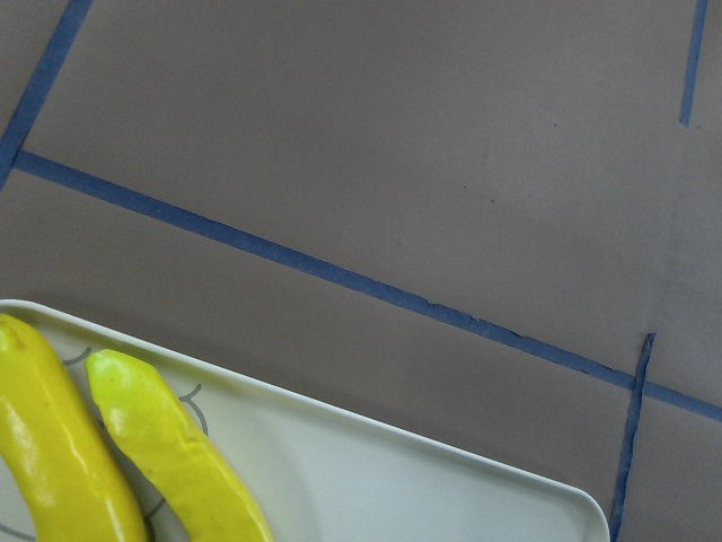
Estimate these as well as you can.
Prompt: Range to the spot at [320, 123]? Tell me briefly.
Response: Roughly 30.9 cm.

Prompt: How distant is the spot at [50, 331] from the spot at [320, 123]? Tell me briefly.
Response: roughly 18.0 cm

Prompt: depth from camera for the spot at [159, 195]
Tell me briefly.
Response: Roughly 27.5 cm from the viewpoint.

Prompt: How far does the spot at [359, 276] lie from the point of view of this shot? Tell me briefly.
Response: 30.5 cm.

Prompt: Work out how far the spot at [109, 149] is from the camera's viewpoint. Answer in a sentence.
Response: It's roughly 27.0 cm from the lens.

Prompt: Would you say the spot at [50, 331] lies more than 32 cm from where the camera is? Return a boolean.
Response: False

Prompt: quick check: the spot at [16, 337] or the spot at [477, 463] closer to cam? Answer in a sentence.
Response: The spot at [16, 337] is nearer.

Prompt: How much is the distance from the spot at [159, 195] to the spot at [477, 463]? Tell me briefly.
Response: Just about 23.3 cm.

